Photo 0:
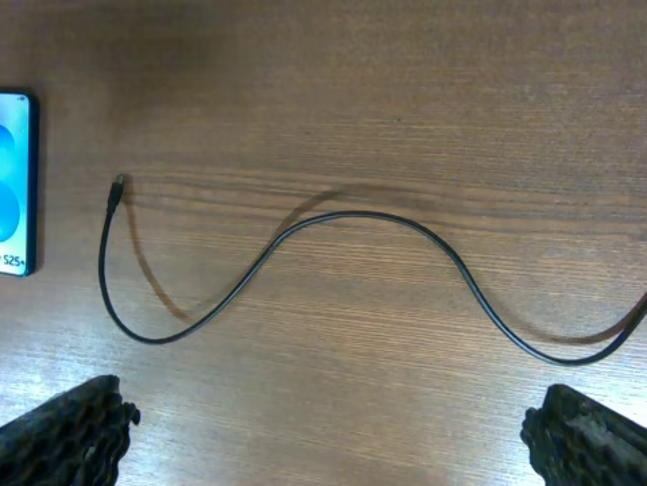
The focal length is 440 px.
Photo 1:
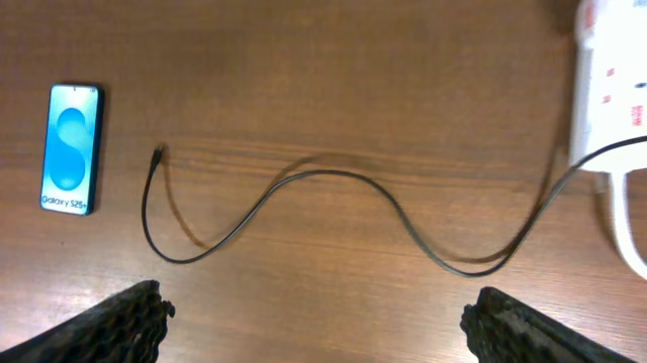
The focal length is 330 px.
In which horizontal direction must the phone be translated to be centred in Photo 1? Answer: right
